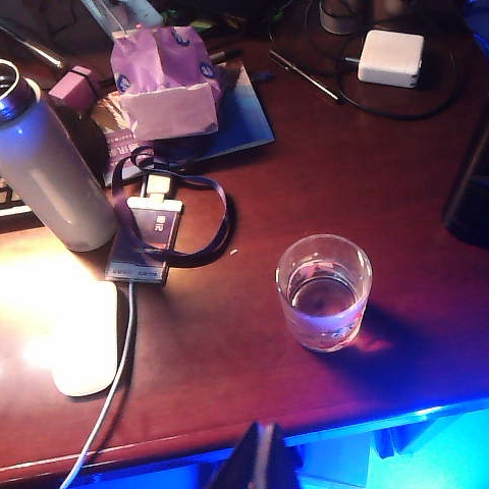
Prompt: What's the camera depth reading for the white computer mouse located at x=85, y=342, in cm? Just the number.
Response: 44.2

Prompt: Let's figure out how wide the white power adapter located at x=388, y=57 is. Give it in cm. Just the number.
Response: 7.8

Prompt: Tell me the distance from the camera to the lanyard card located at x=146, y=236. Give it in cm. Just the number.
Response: 50.4

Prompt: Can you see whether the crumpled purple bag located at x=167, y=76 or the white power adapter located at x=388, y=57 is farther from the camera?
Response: white power adapter

